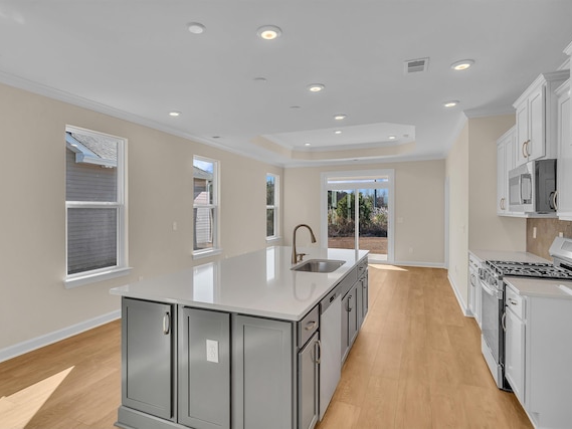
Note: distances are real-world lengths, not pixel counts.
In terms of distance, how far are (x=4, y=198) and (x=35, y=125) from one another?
0.79 metres

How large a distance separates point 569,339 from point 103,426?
2.94 m

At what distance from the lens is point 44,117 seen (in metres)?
3.20

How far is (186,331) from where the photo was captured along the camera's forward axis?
187 centimetres

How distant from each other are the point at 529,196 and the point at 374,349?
6.36 ft

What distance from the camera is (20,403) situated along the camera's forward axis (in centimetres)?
223

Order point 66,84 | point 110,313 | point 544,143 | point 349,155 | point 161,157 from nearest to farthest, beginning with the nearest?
1. point 544,143
2. point 66,84
3. point 110,313
4. point 161,157
5. point 349,155

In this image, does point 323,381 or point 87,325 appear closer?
point 323,381

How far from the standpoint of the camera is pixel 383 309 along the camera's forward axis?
4.55 metres

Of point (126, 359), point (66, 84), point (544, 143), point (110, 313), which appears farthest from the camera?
point (110, 313)

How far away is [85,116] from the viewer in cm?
363

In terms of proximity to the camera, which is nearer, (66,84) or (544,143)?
(544,143)

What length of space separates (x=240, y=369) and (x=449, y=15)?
2.51 metres

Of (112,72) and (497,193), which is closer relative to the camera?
(112,72)

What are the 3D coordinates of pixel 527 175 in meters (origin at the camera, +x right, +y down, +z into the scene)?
(1.96, -0.32, 2.73)

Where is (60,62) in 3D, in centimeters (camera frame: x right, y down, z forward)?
(-191, -129, 265)

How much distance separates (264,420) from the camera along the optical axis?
67.3 inches

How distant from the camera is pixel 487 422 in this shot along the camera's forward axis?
220 centimetres

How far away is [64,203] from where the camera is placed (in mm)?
3389

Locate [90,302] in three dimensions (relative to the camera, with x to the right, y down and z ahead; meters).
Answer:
(-2.29, 1.04, 3.67)

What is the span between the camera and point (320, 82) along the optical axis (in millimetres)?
3219

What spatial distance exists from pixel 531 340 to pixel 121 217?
428cm

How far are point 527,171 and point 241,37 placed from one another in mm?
2517
